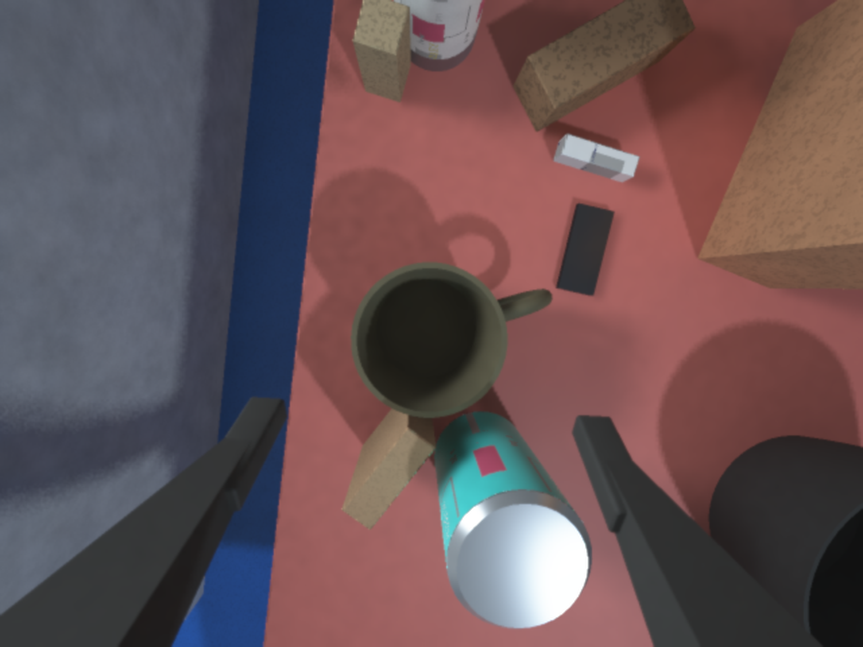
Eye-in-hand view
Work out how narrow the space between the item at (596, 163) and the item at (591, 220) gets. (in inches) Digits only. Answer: 0.9
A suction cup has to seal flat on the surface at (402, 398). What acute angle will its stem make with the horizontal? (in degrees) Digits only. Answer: 4
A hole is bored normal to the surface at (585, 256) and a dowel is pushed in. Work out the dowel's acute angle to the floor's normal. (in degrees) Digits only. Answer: 0
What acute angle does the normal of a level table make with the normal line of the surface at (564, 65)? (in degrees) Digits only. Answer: 0
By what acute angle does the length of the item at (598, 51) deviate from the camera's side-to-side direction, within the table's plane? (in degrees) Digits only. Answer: 30
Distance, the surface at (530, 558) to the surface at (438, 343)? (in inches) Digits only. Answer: 5.7
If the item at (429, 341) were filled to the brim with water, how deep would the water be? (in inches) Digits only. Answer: 2.5
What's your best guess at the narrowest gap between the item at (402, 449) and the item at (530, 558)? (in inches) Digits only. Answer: 0.8
